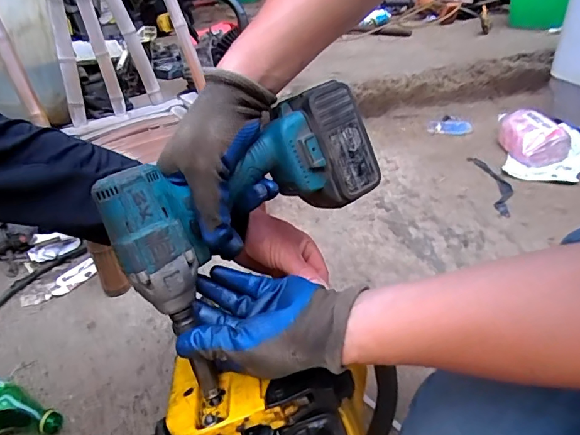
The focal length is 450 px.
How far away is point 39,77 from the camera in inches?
40.80

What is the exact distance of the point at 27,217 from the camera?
0.41m

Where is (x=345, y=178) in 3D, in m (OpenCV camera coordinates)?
(0.052, -0.036, 0.425)

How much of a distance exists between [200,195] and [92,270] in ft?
1.91

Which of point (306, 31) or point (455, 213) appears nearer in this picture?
point (306, 31)

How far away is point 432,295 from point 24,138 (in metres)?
0.37

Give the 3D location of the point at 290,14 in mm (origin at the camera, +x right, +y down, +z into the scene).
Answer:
(0, -171, 382)

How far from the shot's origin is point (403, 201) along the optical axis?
98.1cm

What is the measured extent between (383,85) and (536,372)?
1081 mm

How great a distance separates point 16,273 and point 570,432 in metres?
0.91

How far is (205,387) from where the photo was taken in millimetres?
395

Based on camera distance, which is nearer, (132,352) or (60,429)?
(60,429)

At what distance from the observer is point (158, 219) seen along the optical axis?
1.159 ft

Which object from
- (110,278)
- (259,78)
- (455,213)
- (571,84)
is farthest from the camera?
(571,84)

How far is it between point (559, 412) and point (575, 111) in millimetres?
992

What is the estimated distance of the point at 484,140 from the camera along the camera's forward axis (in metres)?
1.17

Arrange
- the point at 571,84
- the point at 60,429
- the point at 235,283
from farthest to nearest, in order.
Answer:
the point at 571,84 → the point at 60,429 → the point at 235,283

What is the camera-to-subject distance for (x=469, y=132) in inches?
47.56

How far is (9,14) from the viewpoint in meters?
1.01

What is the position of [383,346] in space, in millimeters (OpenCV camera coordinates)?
(65, 90, 319)

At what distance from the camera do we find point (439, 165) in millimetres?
1090

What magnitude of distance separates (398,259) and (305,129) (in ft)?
1.64

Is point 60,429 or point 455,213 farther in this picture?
point 455,213
